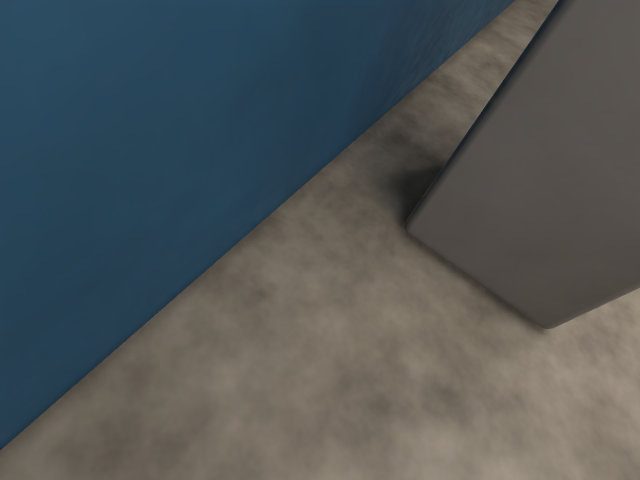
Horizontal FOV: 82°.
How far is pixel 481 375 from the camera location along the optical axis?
1.021m

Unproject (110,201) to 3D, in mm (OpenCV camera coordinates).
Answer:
(-313, -58, 553)

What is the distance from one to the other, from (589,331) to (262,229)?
1085mm

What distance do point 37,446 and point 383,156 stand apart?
1.287 meters

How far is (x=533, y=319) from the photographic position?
3.691ft

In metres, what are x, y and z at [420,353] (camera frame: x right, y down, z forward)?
(0.276, 0.312, 1.018)

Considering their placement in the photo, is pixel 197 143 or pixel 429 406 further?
pixel 429 406

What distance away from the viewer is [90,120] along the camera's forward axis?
443 mm

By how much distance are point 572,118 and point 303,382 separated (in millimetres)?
823

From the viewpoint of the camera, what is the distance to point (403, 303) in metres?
1.091

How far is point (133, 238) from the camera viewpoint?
656 millimetres

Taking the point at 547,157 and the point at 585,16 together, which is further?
the point at 547,157

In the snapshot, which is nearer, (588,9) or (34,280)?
(34,280)

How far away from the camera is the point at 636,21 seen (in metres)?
0.601

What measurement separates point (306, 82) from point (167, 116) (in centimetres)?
38.4

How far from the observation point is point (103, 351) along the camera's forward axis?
818 millimetres

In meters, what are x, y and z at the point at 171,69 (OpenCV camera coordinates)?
(-0.199, -0.228, 0.496)

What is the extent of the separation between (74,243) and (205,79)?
12.28 inches

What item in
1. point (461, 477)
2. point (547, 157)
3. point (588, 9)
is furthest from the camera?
point (461, 477)

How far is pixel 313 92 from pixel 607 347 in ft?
3.873

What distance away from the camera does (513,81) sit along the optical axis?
762 mm

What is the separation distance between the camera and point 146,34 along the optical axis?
0.435 metres

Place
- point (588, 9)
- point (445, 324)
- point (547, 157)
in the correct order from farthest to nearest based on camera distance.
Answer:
point (445, 324)
point (547, 157)
point (588, 9)
